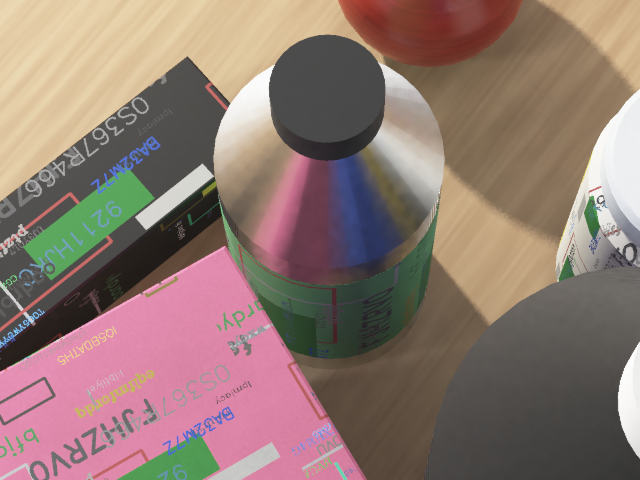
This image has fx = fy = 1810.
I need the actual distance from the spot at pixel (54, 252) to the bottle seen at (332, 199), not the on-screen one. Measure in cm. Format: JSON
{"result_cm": 13.6}

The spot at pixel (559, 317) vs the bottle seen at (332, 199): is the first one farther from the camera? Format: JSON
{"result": false}

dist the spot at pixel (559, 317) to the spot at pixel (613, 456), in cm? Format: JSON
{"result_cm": 4.7}

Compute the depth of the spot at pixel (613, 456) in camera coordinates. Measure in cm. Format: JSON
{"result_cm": 31.3}

